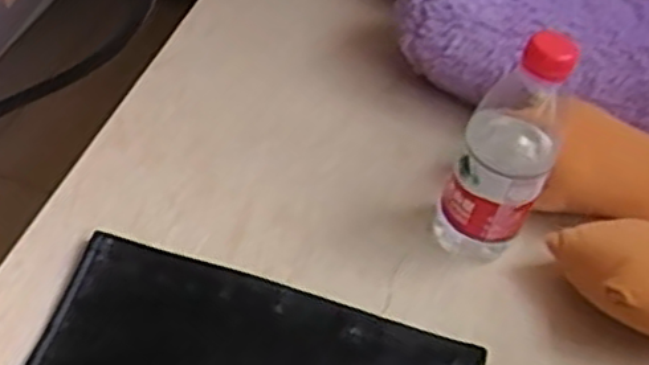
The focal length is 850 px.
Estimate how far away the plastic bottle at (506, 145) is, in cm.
56.8
